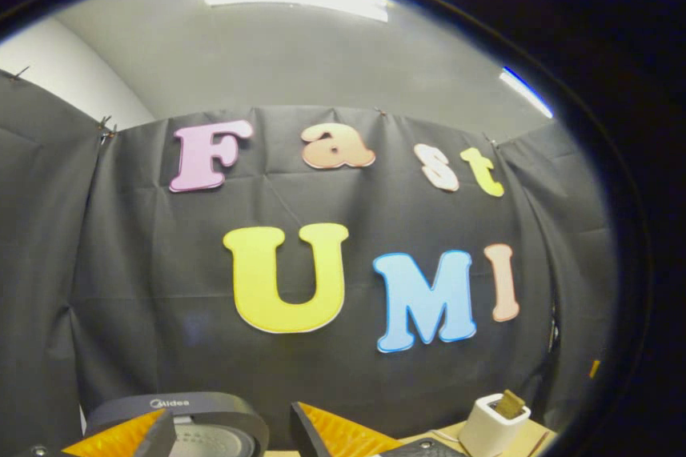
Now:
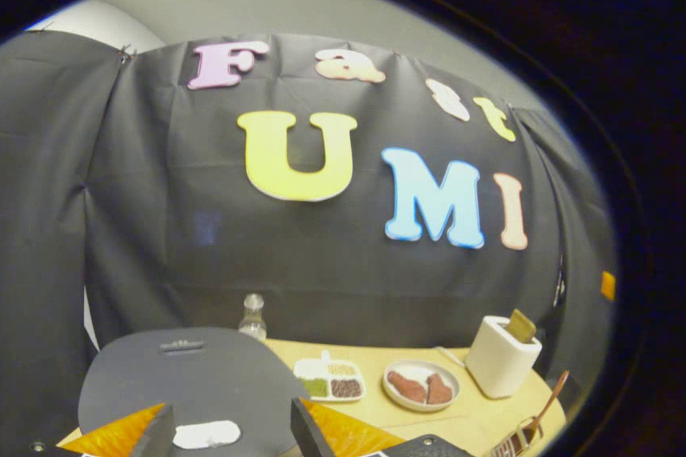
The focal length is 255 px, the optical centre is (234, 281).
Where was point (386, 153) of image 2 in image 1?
[377, 262]
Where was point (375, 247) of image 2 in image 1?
[367, 362]
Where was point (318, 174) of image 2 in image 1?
[310, 304]
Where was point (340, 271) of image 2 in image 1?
[335, 391]
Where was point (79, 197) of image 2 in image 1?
[65, 319]
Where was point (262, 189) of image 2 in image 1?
[253, 324]
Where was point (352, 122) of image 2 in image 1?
[343, 232]
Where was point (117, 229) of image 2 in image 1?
[106, 352]
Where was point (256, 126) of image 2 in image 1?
[243, 248]
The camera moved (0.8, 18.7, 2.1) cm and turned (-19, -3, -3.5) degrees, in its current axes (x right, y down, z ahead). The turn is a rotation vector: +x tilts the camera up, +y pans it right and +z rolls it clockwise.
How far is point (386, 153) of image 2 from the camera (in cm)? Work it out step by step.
In image 1: (377, 262)
Lens distortion: too large to triangulate
Estimated depth ≈ 57.0 cm
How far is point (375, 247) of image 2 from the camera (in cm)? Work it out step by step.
In image 1: (367, 362)
Lens distortion: too large to triangulate
Estimated depth ≈ 64.6 cm
